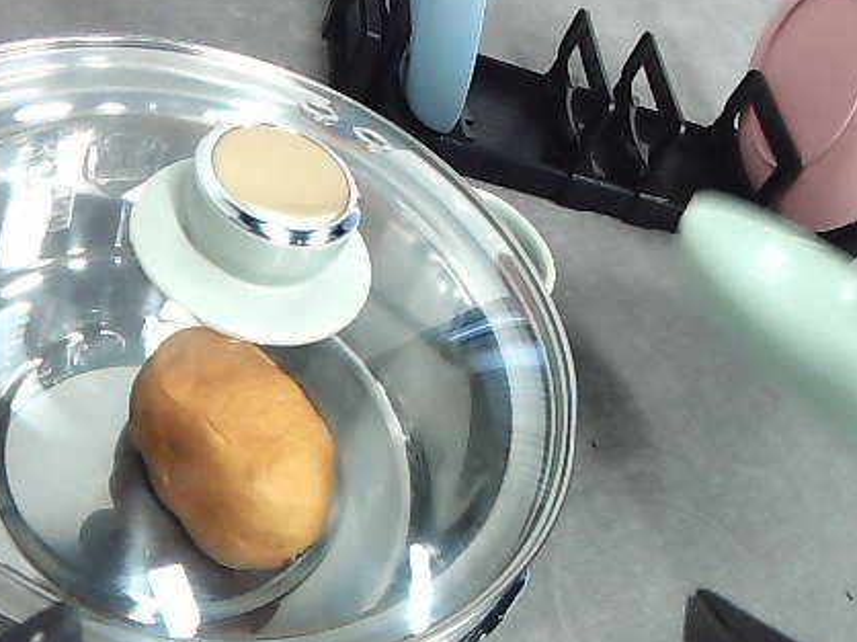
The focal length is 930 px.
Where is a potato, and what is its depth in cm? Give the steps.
Pixel: (236, 448)
Opposite edges: (156, 351), (310, 543)
Size in pixels = sqrt((310 - 156)^2 + (543 - 351)^2) = 246 px
Physical size ≈ 8.7 cm
Depth = focal length * physical size / size in pixels = 930 * 8.7 / 246 = 32.9 cm
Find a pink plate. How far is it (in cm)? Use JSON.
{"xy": [855, 54], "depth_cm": 59.4}
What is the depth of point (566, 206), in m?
0.647
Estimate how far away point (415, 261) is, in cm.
37.9
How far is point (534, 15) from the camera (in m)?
0.789
